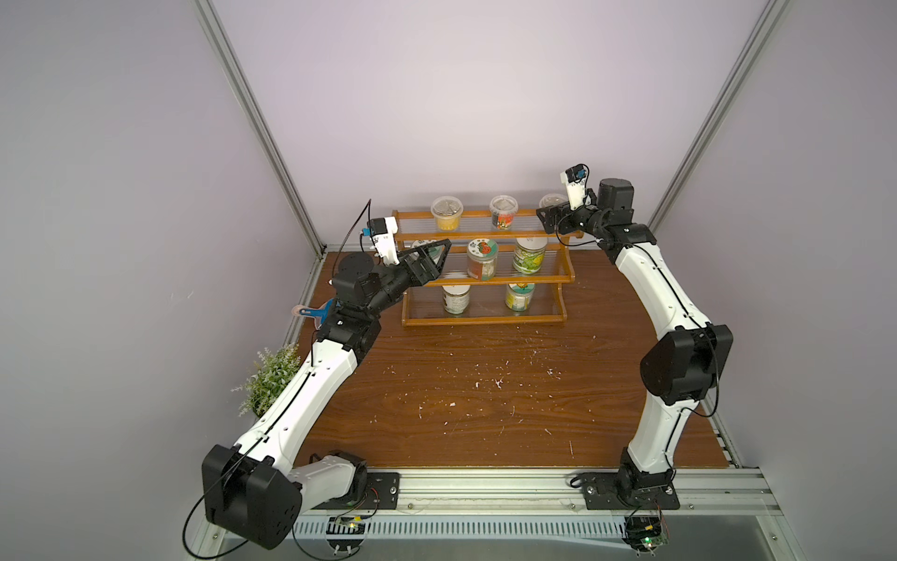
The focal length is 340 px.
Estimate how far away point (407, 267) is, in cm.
61.7
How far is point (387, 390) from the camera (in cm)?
90.5
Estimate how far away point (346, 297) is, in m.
0.542
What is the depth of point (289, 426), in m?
0.431
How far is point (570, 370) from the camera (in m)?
0.933
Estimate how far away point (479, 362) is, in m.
0.955
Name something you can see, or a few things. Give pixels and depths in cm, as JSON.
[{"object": "strawberry lid seed jar", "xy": [482, 252], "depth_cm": 88.8}, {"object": "red seed cup", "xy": [503, 207], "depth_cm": 84.1}, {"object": "yellow seed cup", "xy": [446, 210], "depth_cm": 83.7}, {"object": "teal-lid jar", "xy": [518, 297], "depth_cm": 99.7}, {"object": "white-lid jar", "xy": [456, 297], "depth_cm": 96.8}, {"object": "small green potted plant", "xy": [274, 368], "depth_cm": 75.7}]
